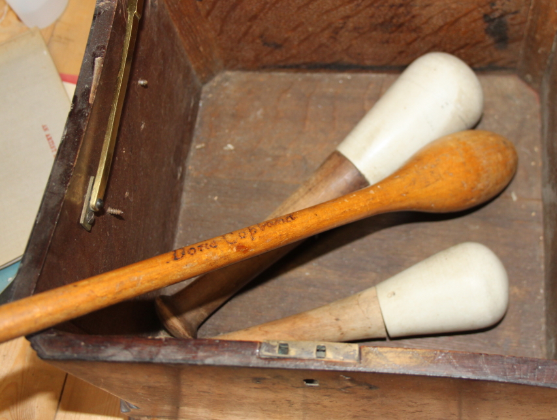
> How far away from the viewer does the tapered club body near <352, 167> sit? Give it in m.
~0.449 m.
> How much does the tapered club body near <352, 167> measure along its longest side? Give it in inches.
~8.7 in.
